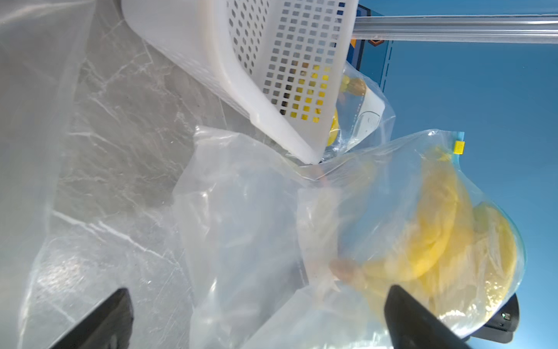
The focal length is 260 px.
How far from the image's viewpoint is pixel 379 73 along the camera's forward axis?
0.767m

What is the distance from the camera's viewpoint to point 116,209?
7.37 inches

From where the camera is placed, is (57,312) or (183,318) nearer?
(57,312)

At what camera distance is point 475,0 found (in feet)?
2.021

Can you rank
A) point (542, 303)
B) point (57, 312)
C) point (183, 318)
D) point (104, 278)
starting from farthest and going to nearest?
point (542, 303)
point (183, 318)
point (104, 278)
point (57, 312)

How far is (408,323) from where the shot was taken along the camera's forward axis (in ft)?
0.296

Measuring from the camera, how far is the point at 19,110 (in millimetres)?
120

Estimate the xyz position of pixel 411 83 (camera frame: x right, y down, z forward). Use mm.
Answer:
(370, -243, 740)

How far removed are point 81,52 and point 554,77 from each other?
0.924 m

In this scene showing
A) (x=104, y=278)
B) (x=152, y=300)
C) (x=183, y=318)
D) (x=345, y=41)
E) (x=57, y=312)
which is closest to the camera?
(x=57, y=312)

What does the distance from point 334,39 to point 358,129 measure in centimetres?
19.1

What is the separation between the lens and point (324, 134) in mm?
321

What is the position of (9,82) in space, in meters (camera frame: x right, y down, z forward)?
(-0.131, -0.042, 0.114)

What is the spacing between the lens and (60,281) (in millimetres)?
161

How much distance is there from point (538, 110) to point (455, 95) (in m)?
0.169

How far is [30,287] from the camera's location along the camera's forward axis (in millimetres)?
146

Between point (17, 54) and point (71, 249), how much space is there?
0.111 metres

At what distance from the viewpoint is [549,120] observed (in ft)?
2.125

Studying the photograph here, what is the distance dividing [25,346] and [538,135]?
36.70 inches

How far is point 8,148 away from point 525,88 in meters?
0.927

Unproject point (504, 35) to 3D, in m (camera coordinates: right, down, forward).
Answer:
(0.554, -0.323, 0.658)

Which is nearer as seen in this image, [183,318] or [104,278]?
[104,278]

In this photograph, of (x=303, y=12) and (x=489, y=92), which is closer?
(x=303, y=12)
